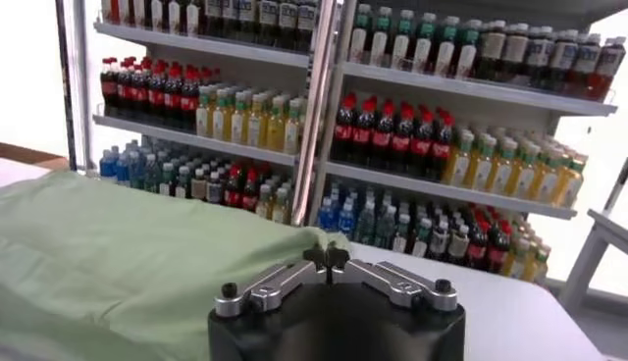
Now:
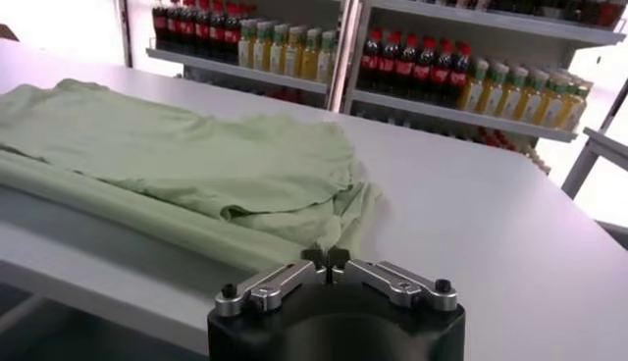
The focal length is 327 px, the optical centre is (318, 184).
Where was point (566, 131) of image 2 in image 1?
[564, 208]
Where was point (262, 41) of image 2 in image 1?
[222, 109]
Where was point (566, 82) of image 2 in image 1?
[559, 155]
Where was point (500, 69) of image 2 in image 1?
[487, 140]
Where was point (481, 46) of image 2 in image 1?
[462, 115]
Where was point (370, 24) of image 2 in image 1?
[342, 91]
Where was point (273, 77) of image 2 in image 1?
[235, 147]
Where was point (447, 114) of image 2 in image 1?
[432, 188]
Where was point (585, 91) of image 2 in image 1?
[580, 165]
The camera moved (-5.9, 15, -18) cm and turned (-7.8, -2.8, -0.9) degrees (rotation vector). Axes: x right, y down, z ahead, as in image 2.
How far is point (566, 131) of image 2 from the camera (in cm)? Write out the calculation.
In image 1: (564, 208)
Lens distortion: small
Without the rotation = (564, 208) rotated by (7.8, 2.8, 0.9) degrees = (590, 168)
Parallax in y = 168 − 131 = 37 px
Pixels from centre = 168 − 184 = -16 px
Depth = (focal length × move down − pixels from centre × move ahead) ÷ parallax = (327 × 15 − (-16) × (-18)) ÷ 37 = (4905 − 288) ÷ 37 = 4617 ÷ 37 = 124.8 cm
